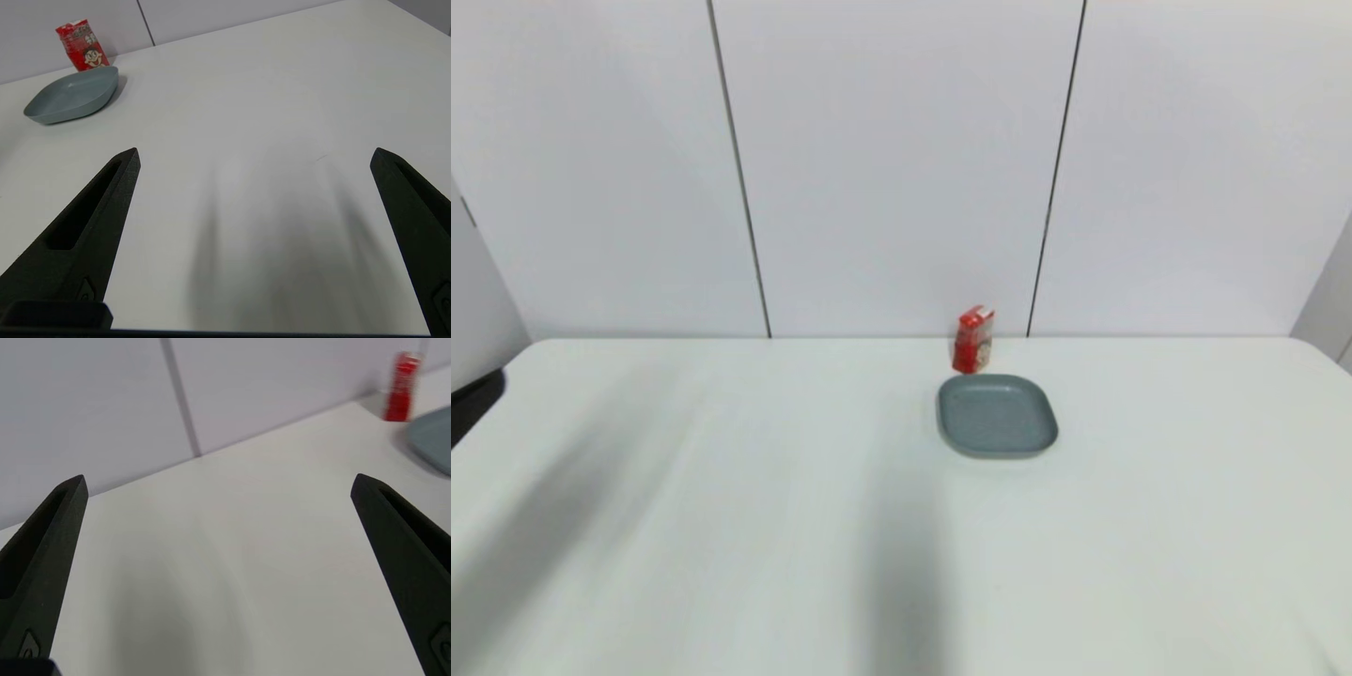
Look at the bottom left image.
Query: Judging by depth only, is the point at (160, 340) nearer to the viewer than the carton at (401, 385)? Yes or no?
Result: yes
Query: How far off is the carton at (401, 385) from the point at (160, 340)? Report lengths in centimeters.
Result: 35.1 cm
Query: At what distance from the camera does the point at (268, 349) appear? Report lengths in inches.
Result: 19.8 in
